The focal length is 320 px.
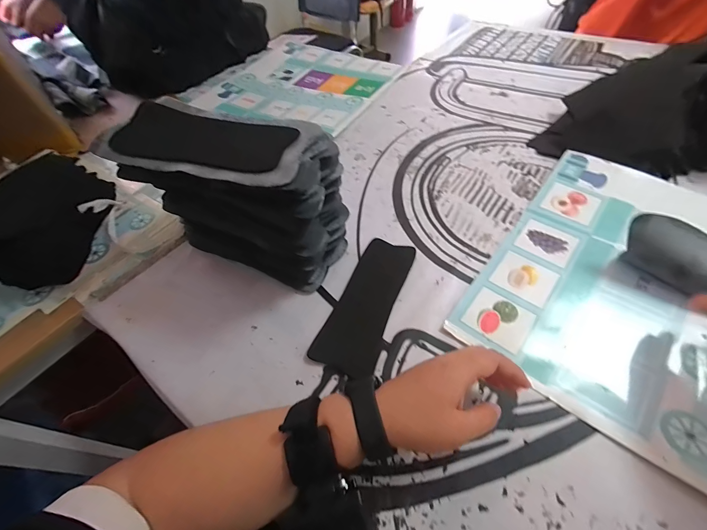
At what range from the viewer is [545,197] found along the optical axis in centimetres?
47.1

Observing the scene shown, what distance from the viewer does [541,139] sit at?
556mm

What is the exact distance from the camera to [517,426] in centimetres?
30.4

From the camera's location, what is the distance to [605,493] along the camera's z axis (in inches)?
10.60

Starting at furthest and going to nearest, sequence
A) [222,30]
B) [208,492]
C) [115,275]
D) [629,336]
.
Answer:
[222,30]
[115,275]
[629,336]
[208,492]

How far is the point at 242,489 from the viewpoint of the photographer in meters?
0.242

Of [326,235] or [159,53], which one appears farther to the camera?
[159,53]

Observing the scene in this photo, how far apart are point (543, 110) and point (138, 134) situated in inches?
27.33

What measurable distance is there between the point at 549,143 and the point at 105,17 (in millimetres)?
831

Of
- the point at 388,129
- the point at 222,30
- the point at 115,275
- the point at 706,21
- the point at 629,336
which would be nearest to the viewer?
the point at 629,336

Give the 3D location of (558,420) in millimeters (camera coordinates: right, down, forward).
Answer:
(197, 149, 305)

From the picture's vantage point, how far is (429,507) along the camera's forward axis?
0.272 metres

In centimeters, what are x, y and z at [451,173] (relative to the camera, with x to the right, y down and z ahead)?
(16.2, -15.2, 52.7)

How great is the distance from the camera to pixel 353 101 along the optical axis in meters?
0.692

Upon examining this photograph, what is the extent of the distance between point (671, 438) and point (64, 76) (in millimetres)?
1223

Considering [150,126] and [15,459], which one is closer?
[150,126]

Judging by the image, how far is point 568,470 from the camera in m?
0.281

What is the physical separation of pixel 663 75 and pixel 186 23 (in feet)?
3.000

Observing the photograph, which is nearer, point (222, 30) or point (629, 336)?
point (629, 336)

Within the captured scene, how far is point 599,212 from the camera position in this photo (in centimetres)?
44.6

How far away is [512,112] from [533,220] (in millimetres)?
321

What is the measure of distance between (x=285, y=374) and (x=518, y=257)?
0.326 metres

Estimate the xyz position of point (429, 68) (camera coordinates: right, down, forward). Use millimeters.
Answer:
(186, -482, 778)
